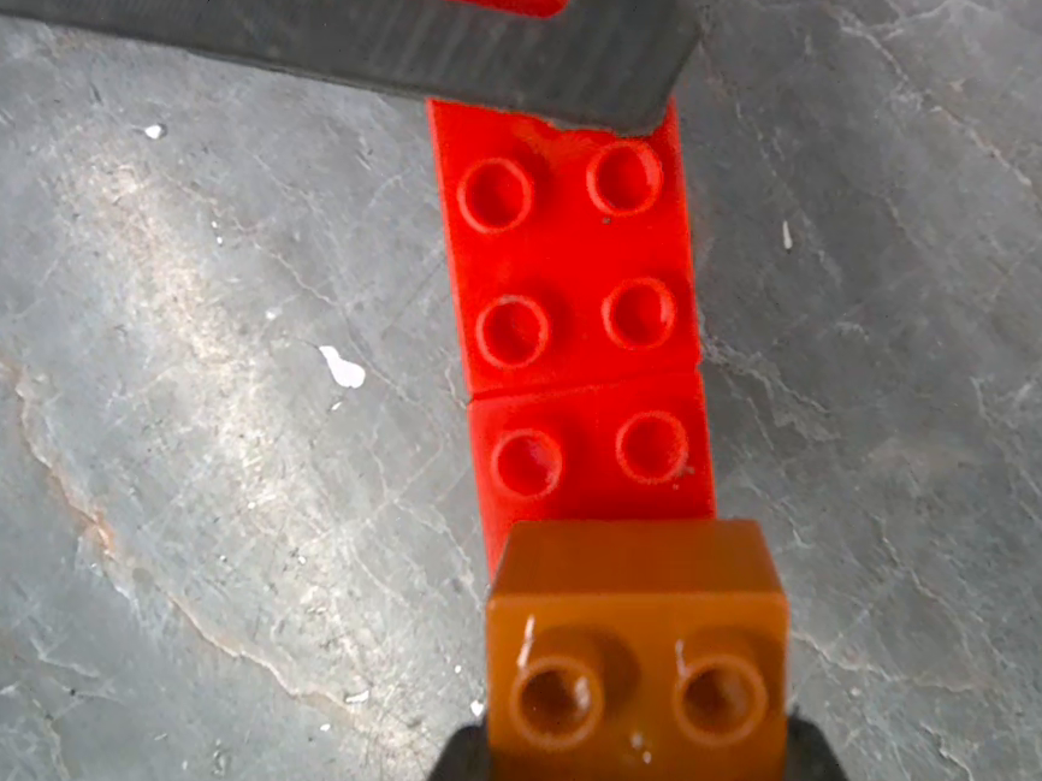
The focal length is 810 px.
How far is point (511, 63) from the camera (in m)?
0.092
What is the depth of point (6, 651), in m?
0.186
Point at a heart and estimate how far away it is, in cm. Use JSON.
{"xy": [575, 285], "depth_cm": 10.3}
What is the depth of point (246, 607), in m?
0.186
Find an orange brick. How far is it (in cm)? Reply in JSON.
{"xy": [635, 622], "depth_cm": 8.4}
